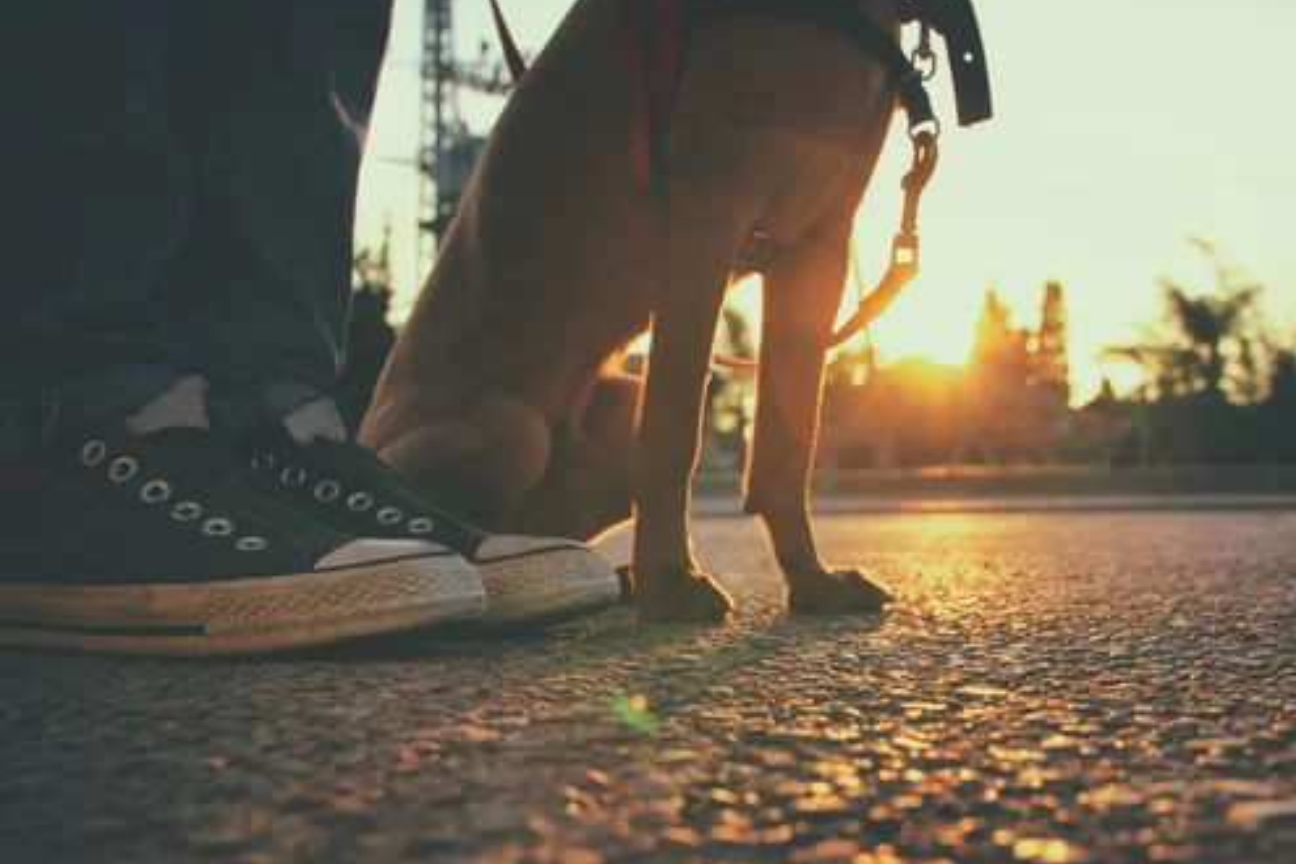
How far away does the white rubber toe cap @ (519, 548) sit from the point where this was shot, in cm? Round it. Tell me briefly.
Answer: 81 centimeters or so.
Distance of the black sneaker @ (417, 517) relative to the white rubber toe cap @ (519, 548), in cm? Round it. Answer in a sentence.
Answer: It's about 5 centimeters.
